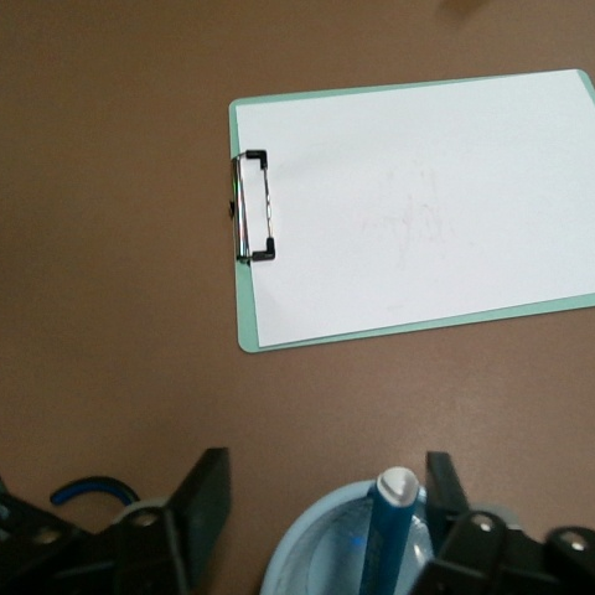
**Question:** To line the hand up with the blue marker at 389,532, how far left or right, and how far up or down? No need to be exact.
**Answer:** Jog 20 mm right and 20 mm down.

